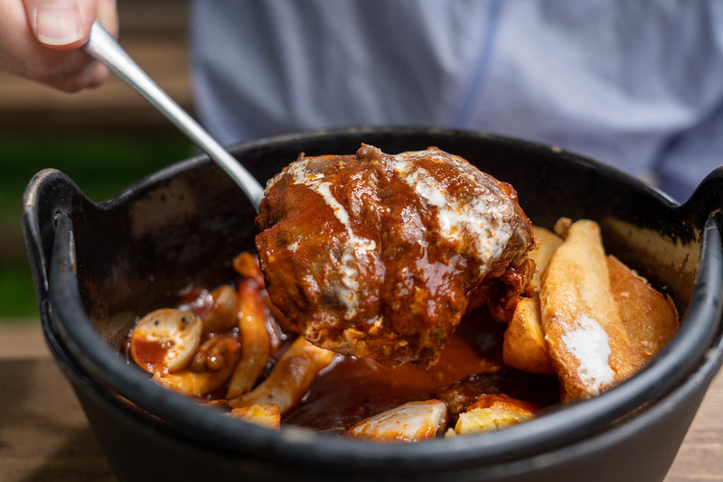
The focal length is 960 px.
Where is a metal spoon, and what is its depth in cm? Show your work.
Position in the image: (168, 108)
Opposite edges: (90, 32), (262, 197)
Size in the image = √((262 − 90)² + (197 − 32)²) = 238 px
Actual size ≈ 8.9 cm
Distance from the camera = focal length × actual size / size in the image = 960 × 8.9 / 238 = 35.9 cm
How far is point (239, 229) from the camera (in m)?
0.405
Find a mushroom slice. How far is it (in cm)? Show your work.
Position in the image: (250, 340)
Opposite edges: (244, 393), (254, 282)
Size in the image = √((254 − 244)² + (393 − 282)²) = 111 px
Actual size ≈ 4.2 cm
Distance from the camera = focal length × actual size / size in the image = 960 × 4.2 / 111 = 36.3 cm
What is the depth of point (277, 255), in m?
0.309
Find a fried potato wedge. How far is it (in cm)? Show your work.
Position in the image: (585, 317)
Opposite edges: (572, 225), (596, 394)
Size in the image = √((596 − 572)² + (394 − 225)²) = 171 px
Actual size ≈ 5.7 cm
Distance from the camera = focal length × actual size / size in the image = 960 × 5.7 / 171 = 32.0 cm
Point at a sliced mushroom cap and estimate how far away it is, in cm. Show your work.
Position in the image: (165, 340)
Opposite edges: (132, 357), (201, 321)
Size in the image = √((201 − 132)² + (357 − 321)²) = 78 px
Actual size ≈ 2.9 cm
Distance from the camera = focal length × actual size / size in the image = 960 × 2.9 / 78 = 35.7 cm
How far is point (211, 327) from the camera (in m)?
0.378
